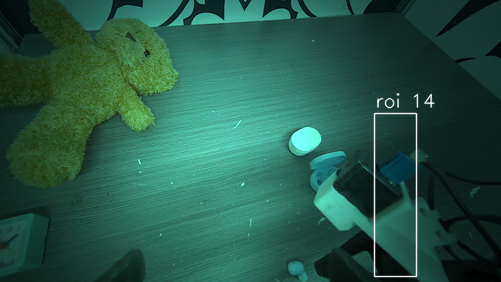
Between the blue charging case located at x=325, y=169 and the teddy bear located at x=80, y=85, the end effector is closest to the blue charging case.
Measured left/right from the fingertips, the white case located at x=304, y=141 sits 13 cm to the right.
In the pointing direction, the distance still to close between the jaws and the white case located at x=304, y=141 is 25 cm.
